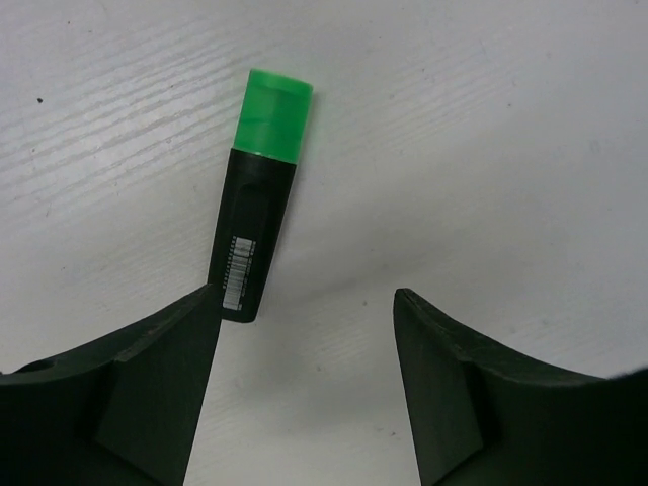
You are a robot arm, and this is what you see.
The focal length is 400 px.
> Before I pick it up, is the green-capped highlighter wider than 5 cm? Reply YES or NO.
NO
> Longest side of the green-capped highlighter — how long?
At its longest, the green-capped highlighter measures roughly 10.3 cm.
